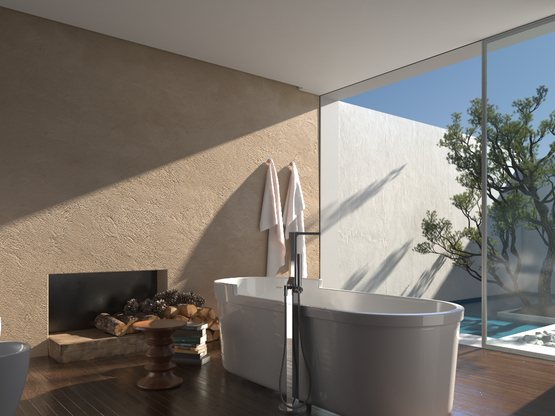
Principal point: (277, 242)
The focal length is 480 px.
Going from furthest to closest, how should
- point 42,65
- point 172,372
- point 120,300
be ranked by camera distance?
1. point 120,300
2. point 42,65
3. point 172,372

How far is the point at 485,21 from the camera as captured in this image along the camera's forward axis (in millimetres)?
4273

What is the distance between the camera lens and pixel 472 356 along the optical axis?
4.29 meters

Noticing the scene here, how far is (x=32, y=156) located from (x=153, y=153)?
1142 millimetres

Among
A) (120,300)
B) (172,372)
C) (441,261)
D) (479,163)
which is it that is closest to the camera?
(172,372)

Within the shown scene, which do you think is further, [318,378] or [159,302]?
[159,302]

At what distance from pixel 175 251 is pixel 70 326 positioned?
1264 millimetres

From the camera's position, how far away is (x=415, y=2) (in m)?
3.94

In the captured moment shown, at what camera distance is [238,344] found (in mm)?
3531

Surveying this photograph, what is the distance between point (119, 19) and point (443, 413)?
160 inches

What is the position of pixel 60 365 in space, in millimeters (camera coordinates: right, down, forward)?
(-1806, 1021, 3989)

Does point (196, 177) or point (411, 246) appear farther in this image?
point (411, 246)

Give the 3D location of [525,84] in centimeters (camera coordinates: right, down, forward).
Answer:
(225, -143, 435)

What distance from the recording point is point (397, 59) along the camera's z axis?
16.9ft

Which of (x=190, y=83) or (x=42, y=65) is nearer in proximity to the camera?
(x=42, y=65)

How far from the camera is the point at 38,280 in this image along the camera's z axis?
4283 millimetres

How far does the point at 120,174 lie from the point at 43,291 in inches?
52.1

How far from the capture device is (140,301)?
16.8 ft

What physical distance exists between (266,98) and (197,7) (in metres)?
1.95

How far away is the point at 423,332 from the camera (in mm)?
2562

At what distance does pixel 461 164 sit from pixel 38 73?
213 inches

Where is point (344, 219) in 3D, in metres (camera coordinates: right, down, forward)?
(0.94, -0.33, 6.74)

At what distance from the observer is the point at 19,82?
419 cm
